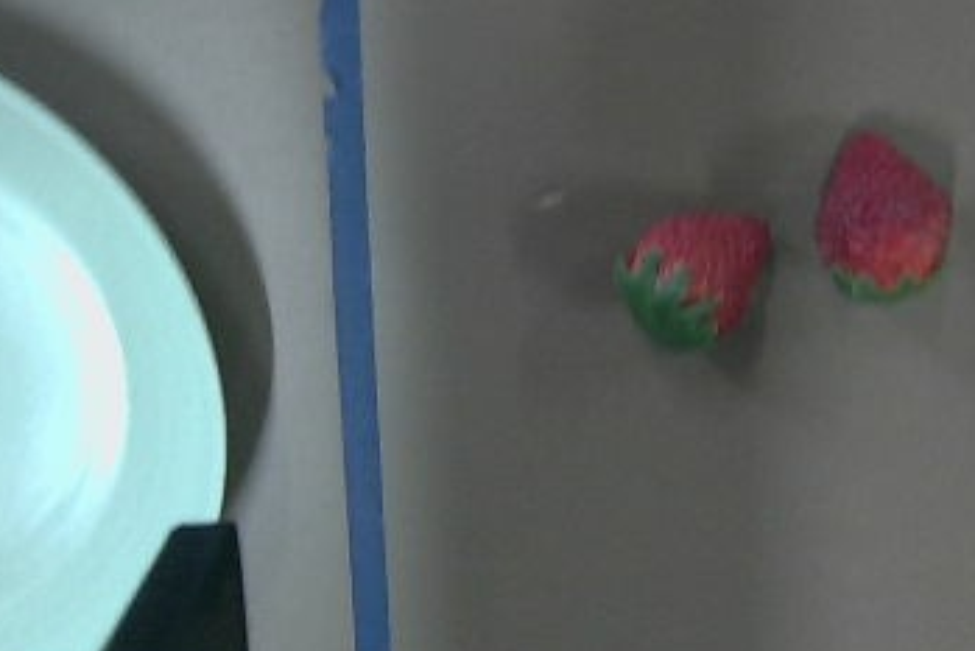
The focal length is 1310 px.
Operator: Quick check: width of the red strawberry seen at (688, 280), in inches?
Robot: 1.5
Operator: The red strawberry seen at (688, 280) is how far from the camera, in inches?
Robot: 11.9
